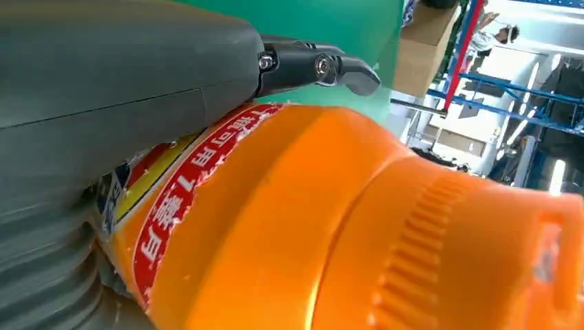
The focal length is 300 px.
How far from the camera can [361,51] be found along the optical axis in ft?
2.156

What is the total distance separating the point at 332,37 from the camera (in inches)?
20.03
